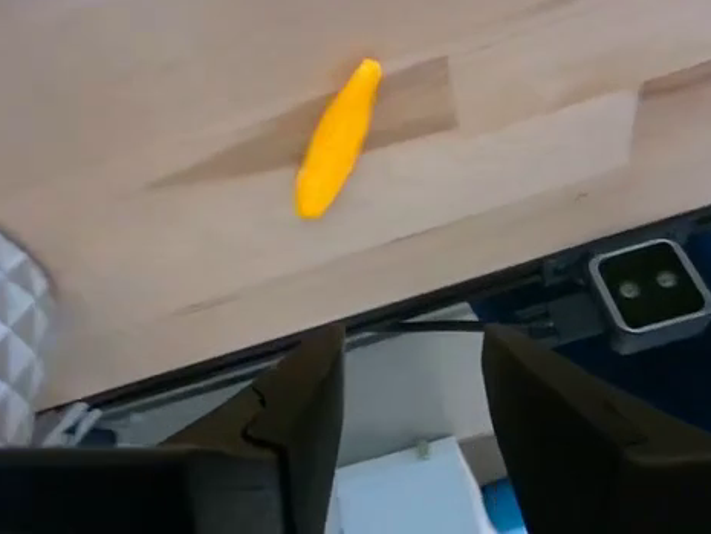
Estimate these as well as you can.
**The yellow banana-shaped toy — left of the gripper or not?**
Yes

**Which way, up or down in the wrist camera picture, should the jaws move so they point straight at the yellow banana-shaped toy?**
Needs to go up.

